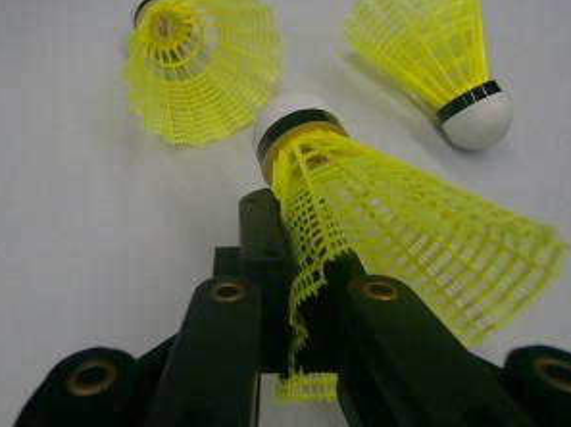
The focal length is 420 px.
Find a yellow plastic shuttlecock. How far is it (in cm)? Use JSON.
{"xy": [202, 66], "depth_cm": 19.8}
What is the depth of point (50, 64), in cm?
20.4
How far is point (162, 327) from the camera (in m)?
0.14
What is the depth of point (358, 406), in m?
0.07
